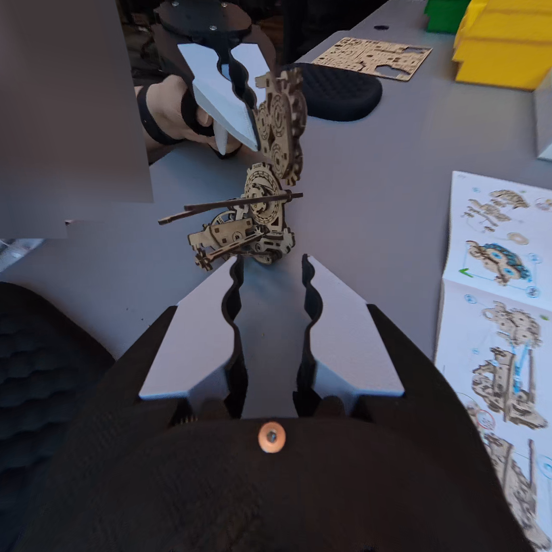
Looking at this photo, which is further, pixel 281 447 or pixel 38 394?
pixel 38 394

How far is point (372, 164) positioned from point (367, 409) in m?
0.28

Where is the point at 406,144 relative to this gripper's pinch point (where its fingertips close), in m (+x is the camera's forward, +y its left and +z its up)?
(0.135, -0.165, 0.151)

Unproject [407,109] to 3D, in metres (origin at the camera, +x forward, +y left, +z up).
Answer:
(0.335, -0.190, 0.242)

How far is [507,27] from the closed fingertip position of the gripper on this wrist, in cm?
47.0

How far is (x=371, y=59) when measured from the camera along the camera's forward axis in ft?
1.43

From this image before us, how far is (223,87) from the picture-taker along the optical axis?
0.515ft

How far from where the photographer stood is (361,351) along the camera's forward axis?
0.07 metres

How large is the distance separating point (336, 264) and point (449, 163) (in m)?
0.20

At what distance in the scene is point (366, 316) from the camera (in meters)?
0.09

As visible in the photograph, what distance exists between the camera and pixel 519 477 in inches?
4.84

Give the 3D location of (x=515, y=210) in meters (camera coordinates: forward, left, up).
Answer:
(0.222, -0.229, 0.063)

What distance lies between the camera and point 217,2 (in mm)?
197

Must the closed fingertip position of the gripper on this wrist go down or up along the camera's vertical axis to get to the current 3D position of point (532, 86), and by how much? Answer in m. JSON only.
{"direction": "up", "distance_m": 0.267}

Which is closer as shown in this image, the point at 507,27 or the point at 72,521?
the point at 72,521

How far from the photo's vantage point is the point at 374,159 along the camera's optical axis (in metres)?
0.28

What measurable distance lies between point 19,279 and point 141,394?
0.763 ft

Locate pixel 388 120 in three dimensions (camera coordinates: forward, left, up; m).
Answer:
(0.320, -0.156, 0.215)

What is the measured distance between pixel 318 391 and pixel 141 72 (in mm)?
3447

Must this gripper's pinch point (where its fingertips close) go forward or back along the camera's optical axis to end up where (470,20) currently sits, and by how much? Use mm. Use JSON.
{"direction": "forward", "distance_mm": 220}

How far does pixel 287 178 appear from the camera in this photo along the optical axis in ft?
0.47

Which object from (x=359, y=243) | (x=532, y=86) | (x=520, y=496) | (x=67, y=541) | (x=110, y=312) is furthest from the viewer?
(x=532, y=86)

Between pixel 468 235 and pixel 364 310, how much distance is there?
180 mm

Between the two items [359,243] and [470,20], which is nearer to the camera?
[359,243]

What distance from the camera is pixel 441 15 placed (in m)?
0.51

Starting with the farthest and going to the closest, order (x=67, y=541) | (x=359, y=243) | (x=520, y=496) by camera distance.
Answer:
(x=359, y=243), (x=520, y=496), (x=67, y=541)

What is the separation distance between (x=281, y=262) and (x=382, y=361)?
139mm
